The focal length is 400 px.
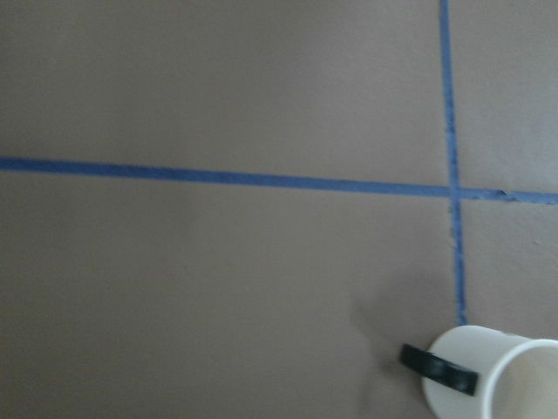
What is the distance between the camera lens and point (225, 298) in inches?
12.91

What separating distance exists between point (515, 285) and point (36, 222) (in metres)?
0.403

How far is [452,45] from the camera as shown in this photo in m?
0.377

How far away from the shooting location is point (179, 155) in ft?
1.108

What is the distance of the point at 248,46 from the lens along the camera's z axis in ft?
1.167

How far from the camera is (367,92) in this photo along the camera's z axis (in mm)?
363

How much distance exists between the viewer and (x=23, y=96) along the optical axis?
32.9 centimetres

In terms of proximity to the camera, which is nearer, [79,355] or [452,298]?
[79,355]

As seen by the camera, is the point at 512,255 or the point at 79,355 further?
the point at 512,255

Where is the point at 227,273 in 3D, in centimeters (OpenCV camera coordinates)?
(-4.2, 5.1, 33.0)

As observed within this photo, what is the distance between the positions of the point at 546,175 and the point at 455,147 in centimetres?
8.8

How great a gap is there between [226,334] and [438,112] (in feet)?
0.881

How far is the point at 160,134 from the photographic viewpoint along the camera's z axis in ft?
1.111

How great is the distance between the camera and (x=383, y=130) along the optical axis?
1.179 feet

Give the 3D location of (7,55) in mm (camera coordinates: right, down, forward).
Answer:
(-223, -128, 330)

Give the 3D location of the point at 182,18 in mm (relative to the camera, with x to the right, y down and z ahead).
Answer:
(-83, -167, 350)

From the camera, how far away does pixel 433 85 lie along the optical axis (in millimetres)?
369

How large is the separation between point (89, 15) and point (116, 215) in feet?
0.561

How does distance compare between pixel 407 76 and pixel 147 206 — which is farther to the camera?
pixel 407 76

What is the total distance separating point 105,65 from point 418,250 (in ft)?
1.011

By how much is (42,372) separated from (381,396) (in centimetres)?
26.5
